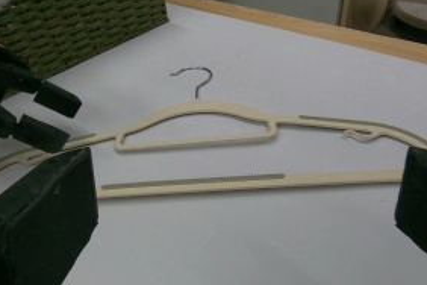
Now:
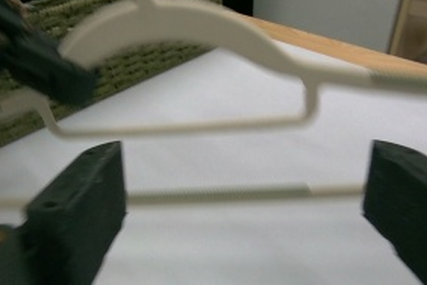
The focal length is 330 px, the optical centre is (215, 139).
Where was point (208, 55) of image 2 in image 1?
[154, 30]
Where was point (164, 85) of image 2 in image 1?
[112, 59]
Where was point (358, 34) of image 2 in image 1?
[309, 15]
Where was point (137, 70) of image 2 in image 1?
[85, 46]
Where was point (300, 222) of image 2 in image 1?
[229, 154]
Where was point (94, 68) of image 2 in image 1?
moved
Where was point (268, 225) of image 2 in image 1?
[202, 159]
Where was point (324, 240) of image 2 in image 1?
[248, 165]
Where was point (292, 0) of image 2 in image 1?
out of view
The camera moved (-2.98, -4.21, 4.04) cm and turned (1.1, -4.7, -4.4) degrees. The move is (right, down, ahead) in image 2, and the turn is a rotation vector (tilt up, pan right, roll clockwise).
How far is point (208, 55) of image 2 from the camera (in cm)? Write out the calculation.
In image 1: (154, 30)
Lens distortion: small
Without the rotation = (154, 30) rotated by (-1.1, 4.7, 4.4) degrees = (190, 35)
Shift in y = 35 - 55 = -20 px
Pixels from centre = 35 - 139 = -104 px
Depth = (focal length × move down - pixels from centre × move ahead) / shift = (330 × (-4.21) - (-104) × 4.04) / (-20) = (-1389.3 - (-420.16)) / (-20) = -969.14 / (-20) = 48.5 cm
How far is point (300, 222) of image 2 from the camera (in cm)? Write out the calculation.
In image 1: (229, 154)
Lens distortion: small
Without the rotation = (229, 154) rotated by (-1.1, 4.7, 4.4) degrees = (255, 163)
Shift in y = 163 - 222 = -59 px
Pixels from centre = 163 - 139 = 24 px
Depth = (focal length × move down - pixels from centre × move ahead) / shift = (330 × (-4.21) - 24 × 4.04) / (-59) = (-1389.3 - 96.96) / (-59) = -1486.26 / (-59) = 25.2 cm
